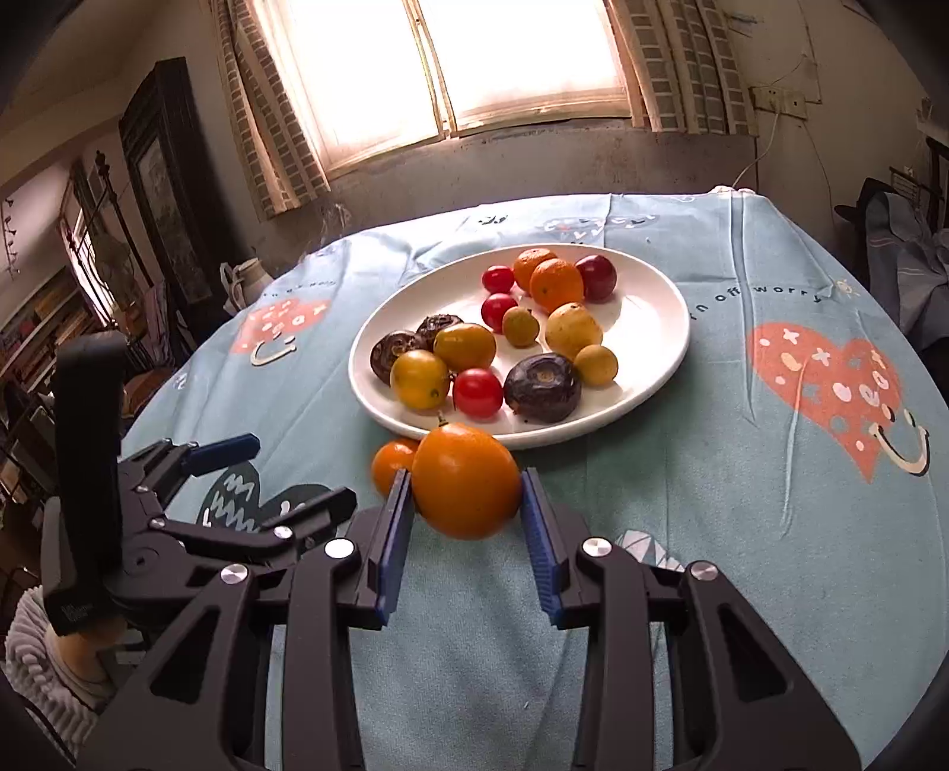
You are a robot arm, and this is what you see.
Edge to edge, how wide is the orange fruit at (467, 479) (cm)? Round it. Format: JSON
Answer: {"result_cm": 3}
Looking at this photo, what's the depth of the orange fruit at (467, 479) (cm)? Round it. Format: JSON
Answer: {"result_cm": 11}
